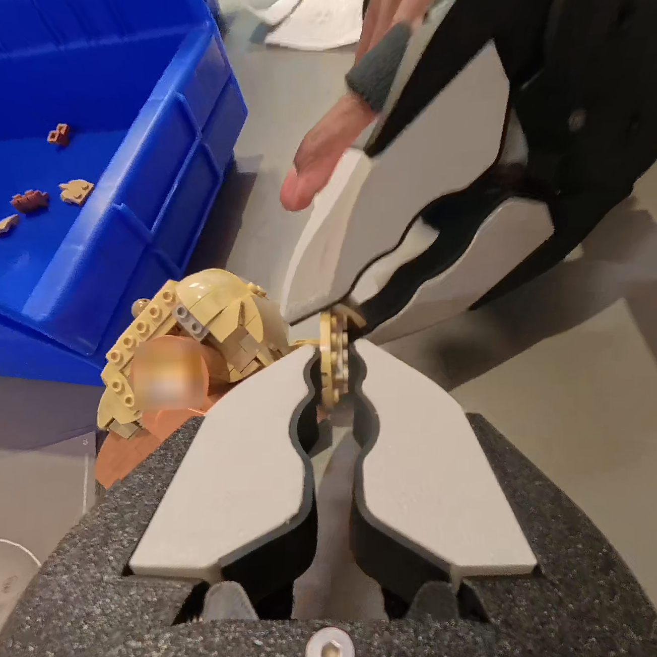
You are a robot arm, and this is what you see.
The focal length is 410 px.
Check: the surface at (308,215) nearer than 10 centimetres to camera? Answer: no
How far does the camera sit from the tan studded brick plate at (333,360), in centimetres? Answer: 12.7 centimetres
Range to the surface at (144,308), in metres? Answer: 0.173 metres
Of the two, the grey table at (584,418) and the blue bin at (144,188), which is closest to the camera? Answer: the grey table
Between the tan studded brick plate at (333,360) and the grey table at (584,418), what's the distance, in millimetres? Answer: 114 millimetres
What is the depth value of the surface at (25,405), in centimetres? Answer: 23.0 centimetres
